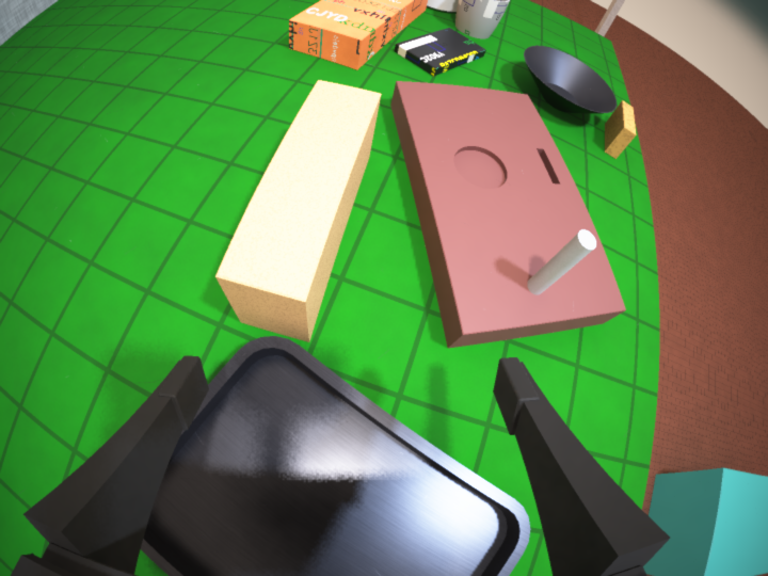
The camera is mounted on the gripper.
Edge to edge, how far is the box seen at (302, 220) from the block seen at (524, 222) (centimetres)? 2.6 centimeters
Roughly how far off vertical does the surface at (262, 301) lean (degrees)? 0°
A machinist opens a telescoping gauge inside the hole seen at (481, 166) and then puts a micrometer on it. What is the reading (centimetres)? 3.9 centimeters
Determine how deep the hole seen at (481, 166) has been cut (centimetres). 0.4 centimeters
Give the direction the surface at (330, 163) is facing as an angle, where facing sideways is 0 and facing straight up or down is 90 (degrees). 90°
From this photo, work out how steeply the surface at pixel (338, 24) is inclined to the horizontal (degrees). 0°
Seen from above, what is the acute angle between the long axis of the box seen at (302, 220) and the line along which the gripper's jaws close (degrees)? 77°
